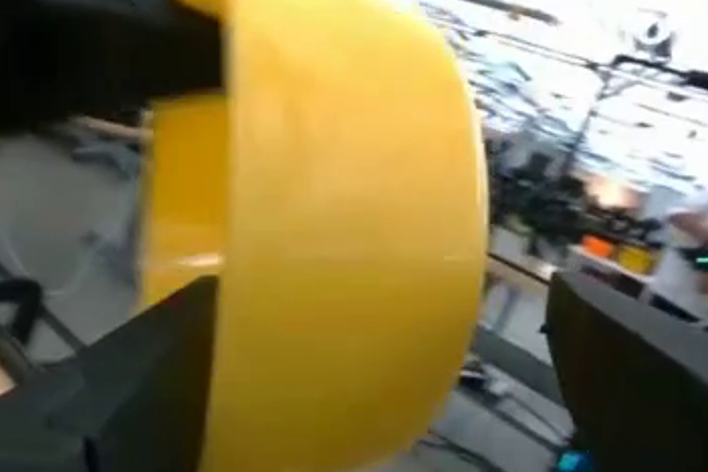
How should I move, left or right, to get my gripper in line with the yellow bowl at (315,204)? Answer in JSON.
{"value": "left"}
